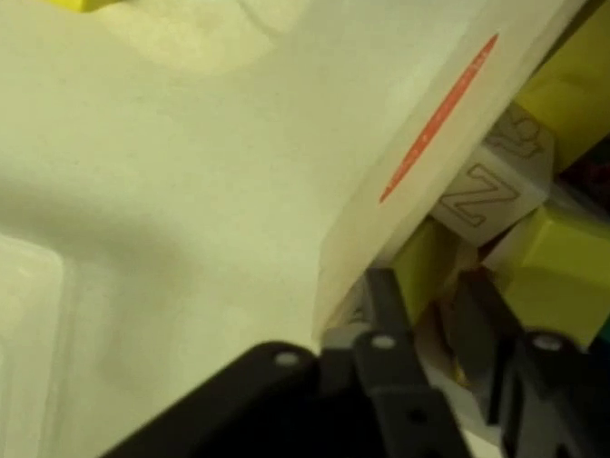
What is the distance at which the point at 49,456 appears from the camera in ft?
0.945

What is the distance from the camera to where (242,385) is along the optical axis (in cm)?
11.1

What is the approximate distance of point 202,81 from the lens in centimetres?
21.7

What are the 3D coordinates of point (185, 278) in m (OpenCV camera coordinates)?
(-0.045, 0.019, 0.248)

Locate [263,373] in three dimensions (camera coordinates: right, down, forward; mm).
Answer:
(-7, 25, 114)

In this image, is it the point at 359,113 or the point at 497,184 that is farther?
the point at 359,113

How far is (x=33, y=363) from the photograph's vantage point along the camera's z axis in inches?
10.56

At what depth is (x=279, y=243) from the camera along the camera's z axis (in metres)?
0.239

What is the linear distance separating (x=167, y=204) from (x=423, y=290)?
0.097m

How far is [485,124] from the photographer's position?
15.1 centimetres

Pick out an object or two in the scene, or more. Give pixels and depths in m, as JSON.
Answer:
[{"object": "yellow block", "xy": [570, 269], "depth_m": 0.178}, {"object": "box", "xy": [475, 110], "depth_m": 0.156}, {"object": "lettered block", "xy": [493, 185], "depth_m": 0.181}]

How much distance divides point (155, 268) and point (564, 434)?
0.177 metres

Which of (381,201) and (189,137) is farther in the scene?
(189,137)

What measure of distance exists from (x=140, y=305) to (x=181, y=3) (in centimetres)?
11.2

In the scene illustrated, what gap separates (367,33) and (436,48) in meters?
0.022

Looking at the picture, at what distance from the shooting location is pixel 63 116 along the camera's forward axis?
225 millimetres

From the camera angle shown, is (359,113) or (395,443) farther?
(359,113)

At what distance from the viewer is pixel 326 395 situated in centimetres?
11.8
